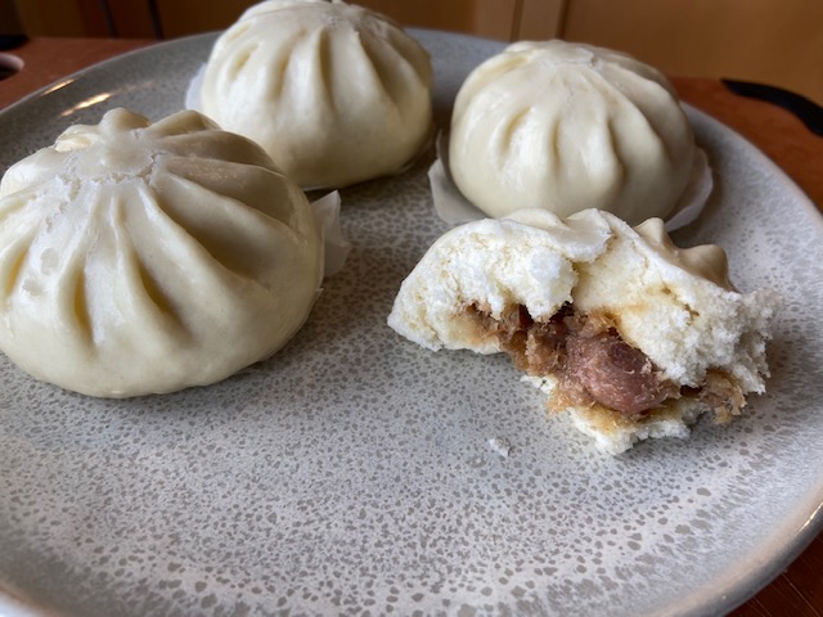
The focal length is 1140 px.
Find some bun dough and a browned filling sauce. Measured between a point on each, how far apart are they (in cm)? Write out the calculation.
Bun dough: at (597, 291), depth ≈ 25.5 cm
Browned filling sauce: at (596, 364), depth ≈ 25.2 cm
Offset in the image plane ≈ 1.6 cm
Depth offset = 25.5 - 25.2 = 0.3 cm
Distance = √(offset in the image plane² + depth offset²) = √(1.6² + 0.3²) = 1.6 cm
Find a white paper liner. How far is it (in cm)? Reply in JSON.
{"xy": [472, 212], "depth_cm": 31.6}
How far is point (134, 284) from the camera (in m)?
0.245
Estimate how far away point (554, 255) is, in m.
0.251
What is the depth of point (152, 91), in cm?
36.0
